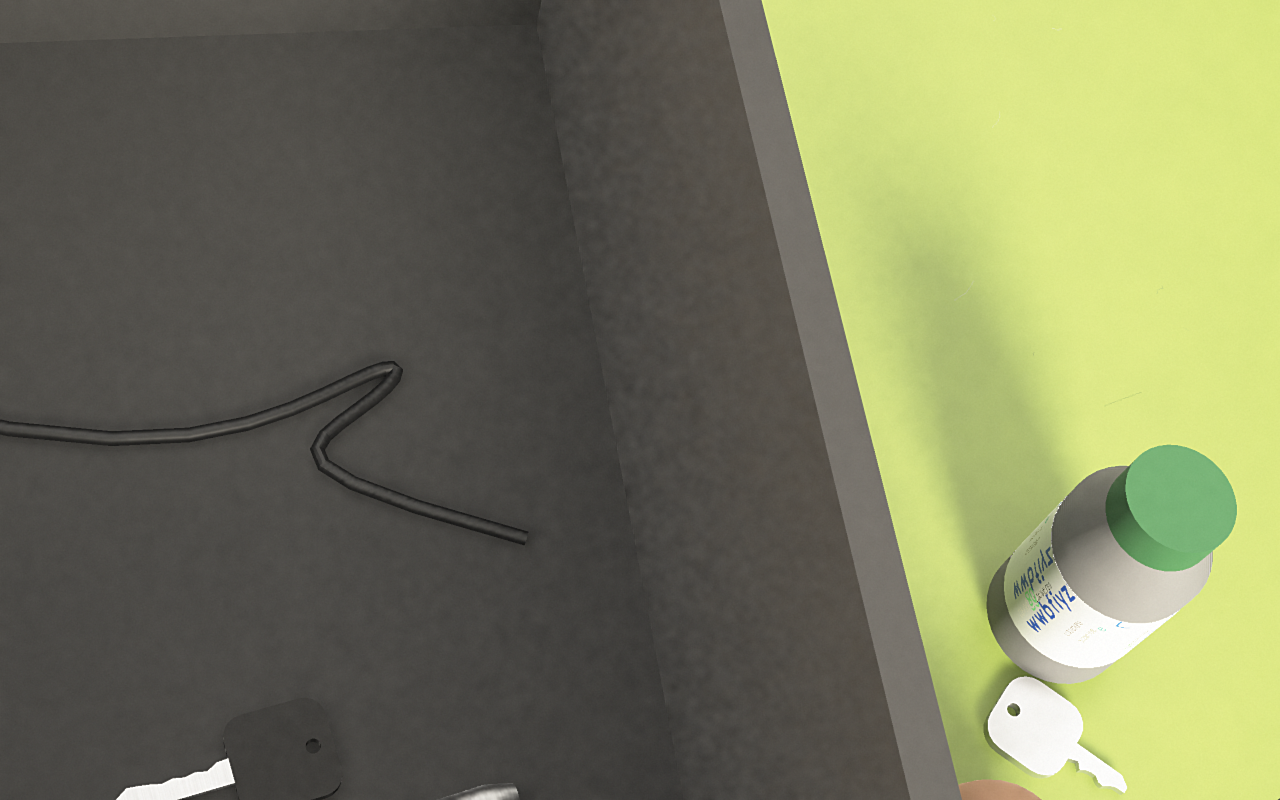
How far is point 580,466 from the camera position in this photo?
0.557 meters

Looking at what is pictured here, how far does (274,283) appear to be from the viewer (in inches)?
22.26

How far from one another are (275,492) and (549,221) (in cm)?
12.2

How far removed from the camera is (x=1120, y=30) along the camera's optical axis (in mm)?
673

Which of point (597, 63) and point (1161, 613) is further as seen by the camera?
point (597, 63)

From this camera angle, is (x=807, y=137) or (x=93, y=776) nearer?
(x=93, y=776)

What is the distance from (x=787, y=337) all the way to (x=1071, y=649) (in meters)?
0.180

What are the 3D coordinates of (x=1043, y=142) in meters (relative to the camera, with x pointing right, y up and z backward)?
(0.135, 0.086, -0.644)

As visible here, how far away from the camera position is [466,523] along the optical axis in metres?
0.539

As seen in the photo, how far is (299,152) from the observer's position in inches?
23.10

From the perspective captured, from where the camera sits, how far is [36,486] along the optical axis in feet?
1.721

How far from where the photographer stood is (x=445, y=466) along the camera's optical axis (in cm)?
54.9

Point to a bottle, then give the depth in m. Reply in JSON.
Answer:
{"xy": [1111, 564], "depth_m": 0.500}

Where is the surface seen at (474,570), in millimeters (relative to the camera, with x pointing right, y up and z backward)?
(-46, -47, -537)

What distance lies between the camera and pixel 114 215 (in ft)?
1.856

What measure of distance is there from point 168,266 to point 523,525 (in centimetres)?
12.9

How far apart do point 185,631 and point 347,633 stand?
1.68 inches

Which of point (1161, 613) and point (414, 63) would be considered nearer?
point (1161, 613)
